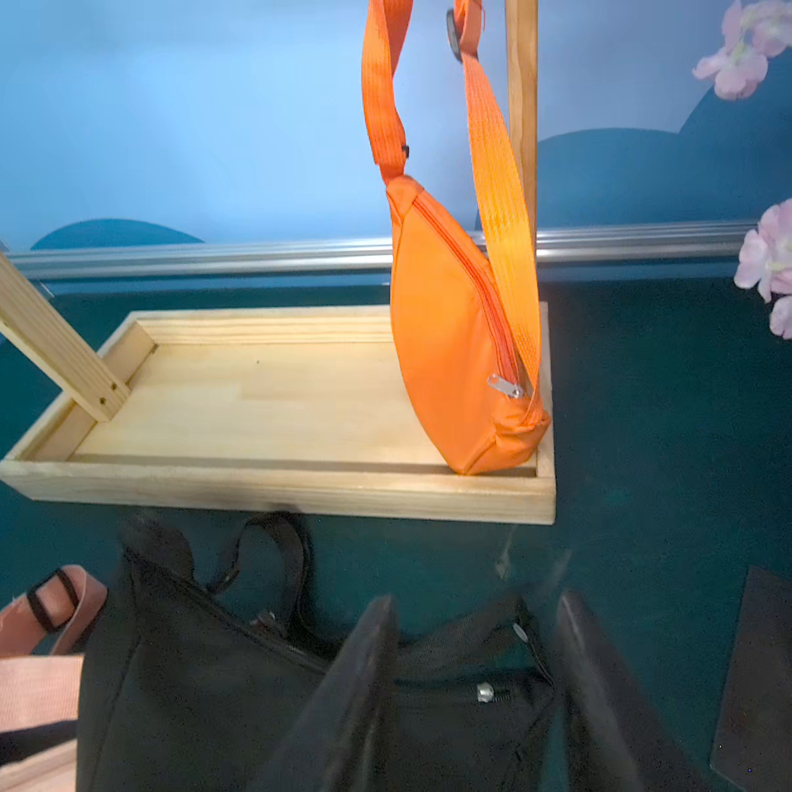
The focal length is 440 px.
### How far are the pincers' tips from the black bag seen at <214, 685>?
Measured from the fingertips, the black bag seen at <214, 685> is 323 mm away.

